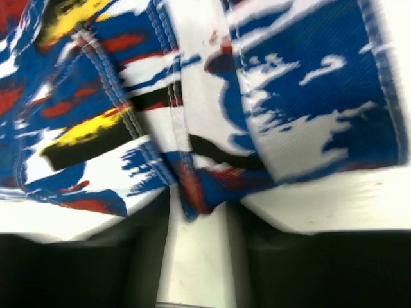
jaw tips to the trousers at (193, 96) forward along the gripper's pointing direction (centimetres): 2.6
